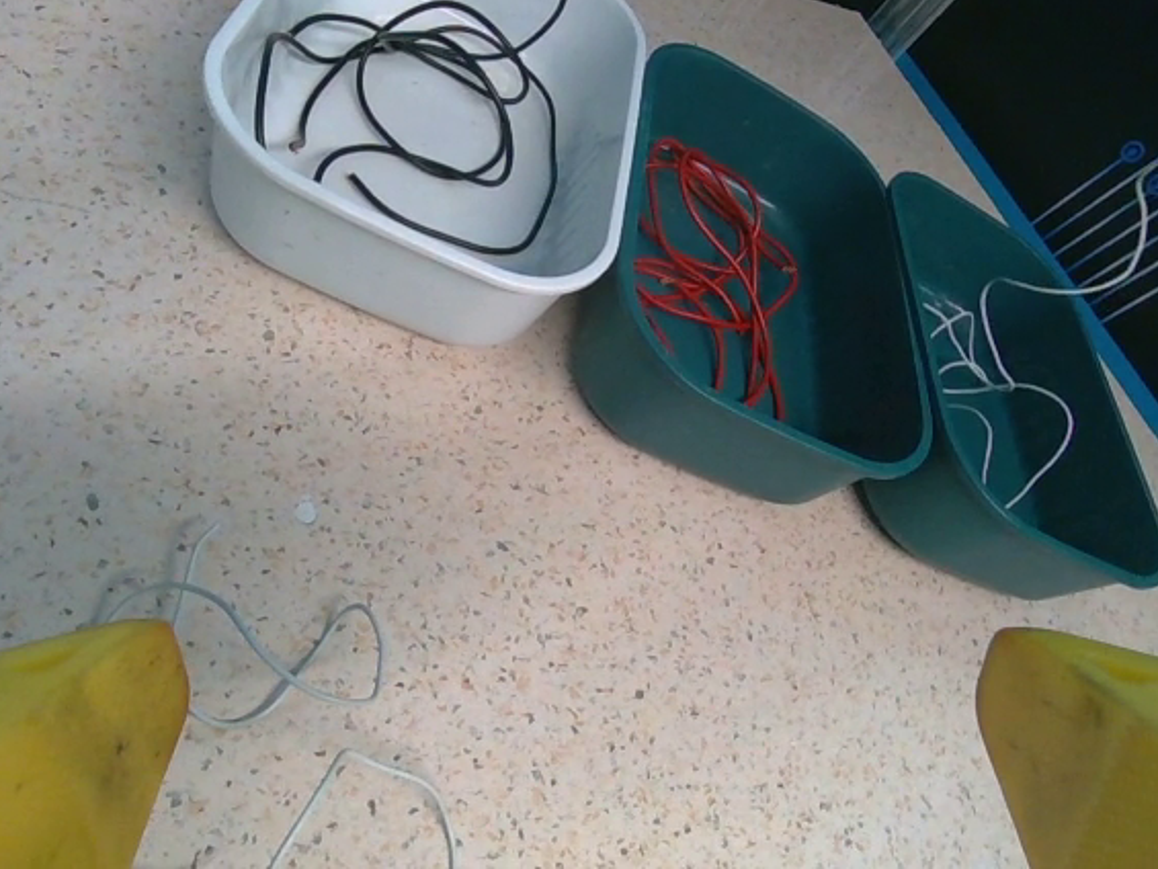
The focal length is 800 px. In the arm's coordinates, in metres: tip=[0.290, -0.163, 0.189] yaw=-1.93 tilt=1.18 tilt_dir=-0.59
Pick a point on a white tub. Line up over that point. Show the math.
White tub: at (386, 263)
Going straight down, the gripper lands at: (272, 838)
Gap right in the image ~ -0.010 m (measured in the arm's xy plane; from this camera angle, the point appears right of the landing spot)
Gap up in the image ~ 0.174 m
Image right, in the arm's axes = (cos(yaw), sin(yaw)) = (cos(-1.93), sin(-1.93)) = (-0.352, -0.936)
Image up, in the arm's axes = (-sin(yaw), cos(yaw)) = (0.936, -0.352)
Move = gap right * image right + gap up * image up = -0.010 * (-0.352, -0.936) + 0.174 * (0.936, -0.352) = (0.166, -0.052) m
Target = tip + move = (0.290, -0.163) + (0.166, -0.052) = (0.456, -0.215) m
Distance to move = sqrt(0.166**2 + (-0.052)**2) = 0.174 m
Lined up before the move (within 0.02 m)? 0.174 >= 0.02, so no
